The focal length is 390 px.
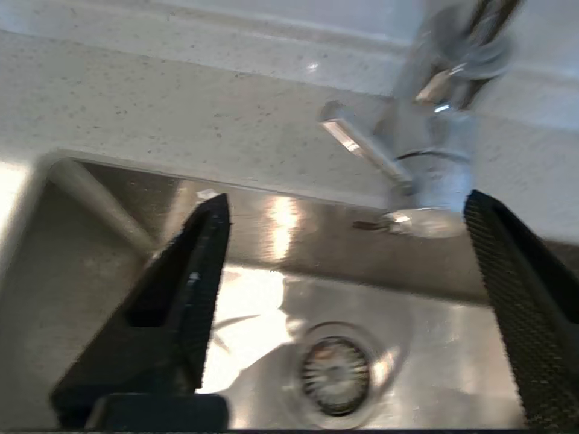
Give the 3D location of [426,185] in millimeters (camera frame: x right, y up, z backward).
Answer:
(67, 15, -186)

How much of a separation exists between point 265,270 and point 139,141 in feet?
0.906

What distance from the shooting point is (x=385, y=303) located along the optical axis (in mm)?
490

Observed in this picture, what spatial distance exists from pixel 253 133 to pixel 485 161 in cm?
16.6

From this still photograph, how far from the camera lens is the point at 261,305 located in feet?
1.592

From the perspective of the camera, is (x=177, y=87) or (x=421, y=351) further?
(x=421, y=351)

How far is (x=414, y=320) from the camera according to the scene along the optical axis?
1.590 ft

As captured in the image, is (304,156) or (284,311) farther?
(284,311)

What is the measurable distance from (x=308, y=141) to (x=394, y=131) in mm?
67

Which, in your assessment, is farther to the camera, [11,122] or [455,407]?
[455,407]

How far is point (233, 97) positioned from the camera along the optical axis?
0.267 metres

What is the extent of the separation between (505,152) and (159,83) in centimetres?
24.8

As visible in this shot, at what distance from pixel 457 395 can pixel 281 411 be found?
213 mm

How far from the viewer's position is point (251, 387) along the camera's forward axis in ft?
1.489

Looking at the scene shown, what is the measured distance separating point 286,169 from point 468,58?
12.4 centimetres

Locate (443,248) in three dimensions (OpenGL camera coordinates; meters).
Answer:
(0.131, -0.026, -0.324)

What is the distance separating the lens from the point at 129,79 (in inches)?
10.32

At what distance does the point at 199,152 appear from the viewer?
0.840 feet

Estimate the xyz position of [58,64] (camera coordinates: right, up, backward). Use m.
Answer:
(-0.146, 0.097, -0.259)

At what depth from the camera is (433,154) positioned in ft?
0.631

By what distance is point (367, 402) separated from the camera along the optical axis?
1.483 ft
